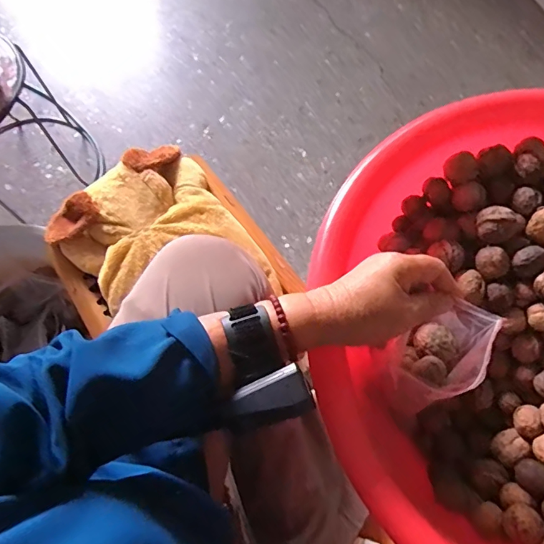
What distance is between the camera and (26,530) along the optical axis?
239 millimetres

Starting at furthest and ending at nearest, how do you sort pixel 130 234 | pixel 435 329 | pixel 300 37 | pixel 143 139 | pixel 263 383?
pixel 300 37, pixel 143 139, pixel 130 234, pixel 435 329, pixel 263 383

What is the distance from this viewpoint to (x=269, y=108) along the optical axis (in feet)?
3.81

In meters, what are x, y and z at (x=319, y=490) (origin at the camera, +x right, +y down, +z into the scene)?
(0.056, 0.259, 0.529)

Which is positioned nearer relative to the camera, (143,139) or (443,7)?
(143,139)

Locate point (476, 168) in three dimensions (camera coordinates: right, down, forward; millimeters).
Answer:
(240, -121, 523)

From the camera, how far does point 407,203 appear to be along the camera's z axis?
1.761 feet

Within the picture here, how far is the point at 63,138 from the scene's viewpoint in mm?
1164

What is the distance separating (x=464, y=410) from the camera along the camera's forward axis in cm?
52.2

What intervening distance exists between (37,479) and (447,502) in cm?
39.4

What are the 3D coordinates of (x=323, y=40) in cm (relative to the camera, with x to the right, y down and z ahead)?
(14.4, -64.6, 125.1)

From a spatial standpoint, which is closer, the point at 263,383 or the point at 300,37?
the point at 263,383

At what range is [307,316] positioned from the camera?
34.8cm

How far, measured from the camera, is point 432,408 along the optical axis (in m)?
0.53

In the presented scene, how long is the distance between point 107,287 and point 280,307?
0.35 meters

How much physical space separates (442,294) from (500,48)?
1205 millimetres

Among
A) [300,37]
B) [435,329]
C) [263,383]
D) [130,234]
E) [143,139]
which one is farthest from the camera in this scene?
[300,37]

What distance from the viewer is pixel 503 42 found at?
1274 mm

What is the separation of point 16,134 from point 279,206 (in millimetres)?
765

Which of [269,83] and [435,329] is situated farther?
[269,83]

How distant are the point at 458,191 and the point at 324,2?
3.755 feet

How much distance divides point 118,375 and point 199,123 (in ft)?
3.12

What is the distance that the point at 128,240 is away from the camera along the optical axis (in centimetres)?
61.6
